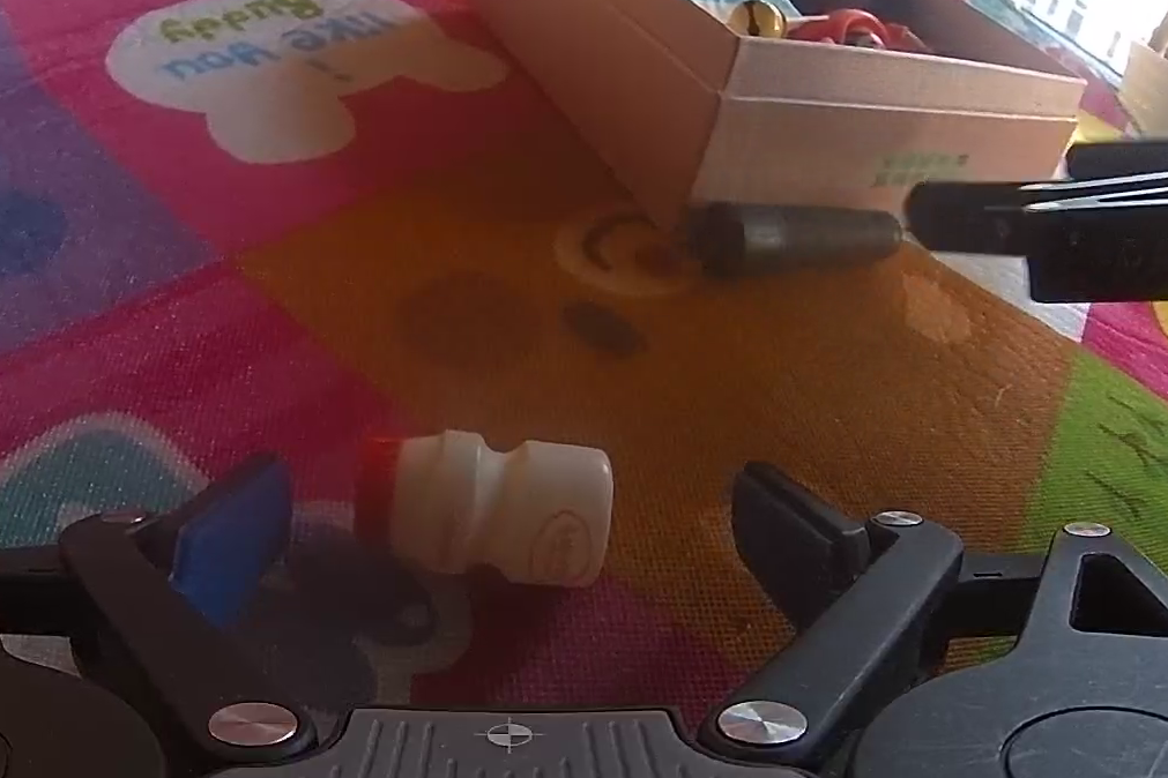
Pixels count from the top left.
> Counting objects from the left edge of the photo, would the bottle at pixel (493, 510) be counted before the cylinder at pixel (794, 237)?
yes
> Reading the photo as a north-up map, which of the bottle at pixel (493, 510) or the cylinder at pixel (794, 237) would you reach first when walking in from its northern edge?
the cylinder
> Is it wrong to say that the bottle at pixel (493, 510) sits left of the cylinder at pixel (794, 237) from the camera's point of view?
no
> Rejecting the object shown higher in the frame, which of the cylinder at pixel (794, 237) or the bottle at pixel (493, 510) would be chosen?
the bottle
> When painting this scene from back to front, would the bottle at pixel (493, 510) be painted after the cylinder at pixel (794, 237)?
yes
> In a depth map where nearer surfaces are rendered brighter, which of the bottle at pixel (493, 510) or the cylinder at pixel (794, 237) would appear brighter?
the bottle
